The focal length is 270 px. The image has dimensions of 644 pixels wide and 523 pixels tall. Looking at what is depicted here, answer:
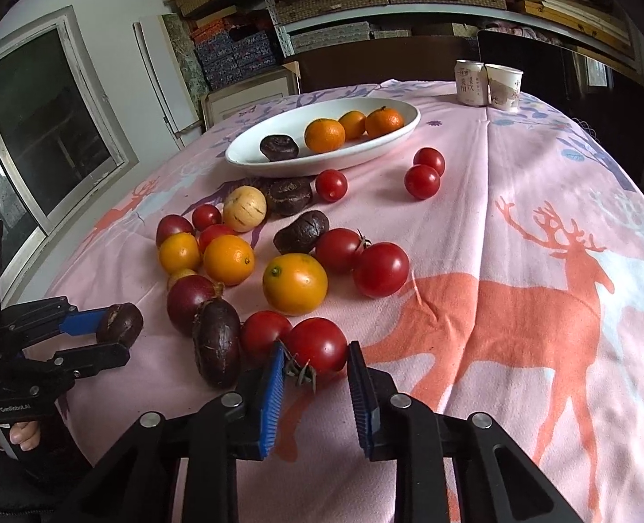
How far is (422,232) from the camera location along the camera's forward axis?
18.7cm

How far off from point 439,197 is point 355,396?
0.593ft

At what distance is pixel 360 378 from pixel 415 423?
0.102ft

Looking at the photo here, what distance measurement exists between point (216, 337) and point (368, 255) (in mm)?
91

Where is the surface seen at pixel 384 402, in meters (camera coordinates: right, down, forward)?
(0.021, 0.046, 0.079)

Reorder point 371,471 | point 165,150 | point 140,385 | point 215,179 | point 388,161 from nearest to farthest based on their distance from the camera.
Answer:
point 371,471 < point 140,385 < point 388,161 < point 215,179 < point 165,150

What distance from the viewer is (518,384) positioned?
0.095m

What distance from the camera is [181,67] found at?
1185mm

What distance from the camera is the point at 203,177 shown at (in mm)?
387

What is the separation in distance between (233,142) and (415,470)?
405 mm

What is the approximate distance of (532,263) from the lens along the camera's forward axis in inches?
5.60

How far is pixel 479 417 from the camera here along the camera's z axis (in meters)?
0.064

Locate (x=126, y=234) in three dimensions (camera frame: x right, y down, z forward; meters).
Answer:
(-0.289, -0.045, 0.329)

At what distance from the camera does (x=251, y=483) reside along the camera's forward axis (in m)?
0.087

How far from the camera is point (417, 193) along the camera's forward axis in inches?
8.24

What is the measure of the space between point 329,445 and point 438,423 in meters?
0.055

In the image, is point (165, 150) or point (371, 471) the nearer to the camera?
point (371, 471)

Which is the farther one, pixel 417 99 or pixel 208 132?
pixel 208 132

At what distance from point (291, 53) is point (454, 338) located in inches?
59.52

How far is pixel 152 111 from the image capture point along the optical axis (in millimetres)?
1140

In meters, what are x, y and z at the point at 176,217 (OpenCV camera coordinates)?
(-0.137, -0.043, 0.231)

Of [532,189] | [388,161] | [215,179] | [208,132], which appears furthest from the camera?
[208,132]

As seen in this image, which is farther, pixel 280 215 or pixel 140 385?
pixel 280 215
